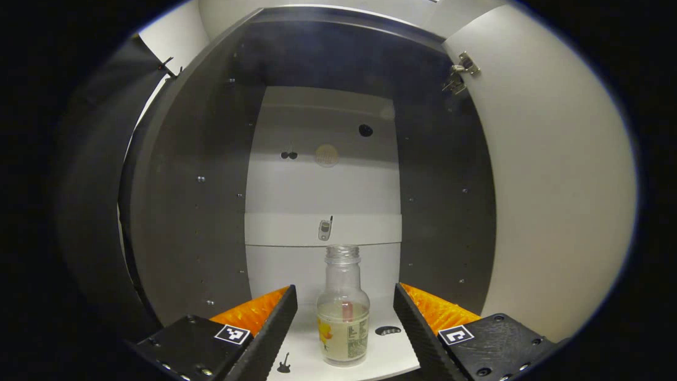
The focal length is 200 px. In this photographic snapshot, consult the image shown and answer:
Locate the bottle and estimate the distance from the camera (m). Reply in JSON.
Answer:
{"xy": [343, 310], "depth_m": 0.162}

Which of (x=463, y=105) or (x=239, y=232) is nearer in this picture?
(x=463, y=105)

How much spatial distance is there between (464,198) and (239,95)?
14.95 inches

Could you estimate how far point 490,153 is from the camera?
0.624 ft

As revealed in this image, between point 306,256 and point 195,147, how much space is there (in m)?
0.29

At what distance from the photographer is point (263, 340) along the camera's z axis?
0.07 metres

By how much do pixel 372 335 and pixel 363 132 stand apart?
46.0cm

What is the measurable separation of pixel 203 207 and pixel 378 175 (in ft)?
1.10

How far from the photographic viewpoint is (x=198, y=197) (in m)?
0.17

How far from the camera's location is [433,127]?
30.9 cm

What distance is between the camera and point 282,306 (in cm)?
10.5

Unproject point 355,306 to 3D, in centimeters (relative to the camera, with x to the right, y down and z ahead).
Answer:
(1.5, 13.1, 16.5)

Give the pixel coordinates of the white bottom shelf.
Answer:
(390,353)

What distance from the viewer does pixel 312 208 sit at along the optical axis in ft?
1.22

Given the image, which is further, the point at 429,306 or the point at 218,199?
the point at 218,199

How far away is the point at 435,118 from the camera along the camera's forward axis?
30.1cm

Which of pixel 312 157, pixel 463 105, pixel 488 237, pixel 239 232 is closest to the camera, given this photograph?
pixel 488 237

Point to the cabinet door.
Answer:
(550, 180)

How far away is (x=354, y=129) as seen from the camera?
427 millimetres

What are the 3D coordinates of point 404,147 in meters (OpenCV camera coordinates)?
(0.141, -0.108, 0.405)
